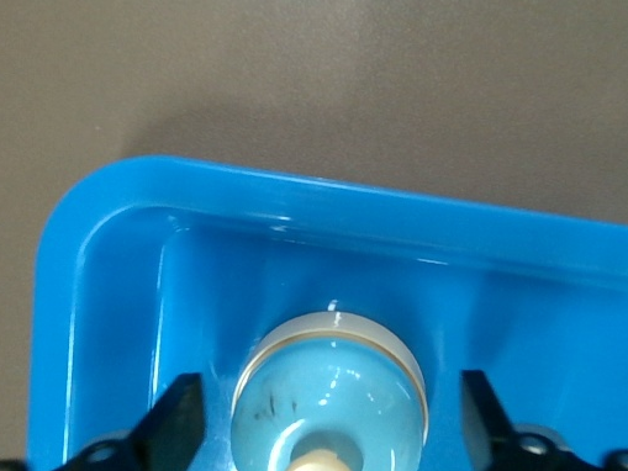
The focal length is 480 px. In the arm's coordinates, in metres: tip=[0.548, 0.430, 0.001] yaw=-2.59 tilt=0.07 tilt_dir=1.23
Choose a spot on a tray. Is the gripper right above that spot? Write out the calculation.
Tray: pixel (611, 333)
Spot straight below the gripper: (331, 382)
Offset right in the picture ~ 0.095 m
Offset up in the picture ~ 0.017 m
Picture right, in the arm's axes = (cos(yaw), sin(yaw)) = (cos(-2.59), sin(-2.59)) = (-0.852, -0.524)
Picture up, in the arm's axes = (-sin(yaw), cos(yaw)) = (0.524, -0.852)
Move = offset right * picture right + offset up * picture up = 0.095 * (-0.852, -0.524) + 0.017 * (0.524, -0.852) = (-0.072, -0.064) m
New position = tip + move = (0.548, 0.430) + (-0.072, -0.064) = (0.476, 0.366) m
Length of the move = sqrt((-0.072)**2 + (-0.064)**2) = 0.096 m
Lined up (within 0.02 m)? 0.096 >= 0.02, so no
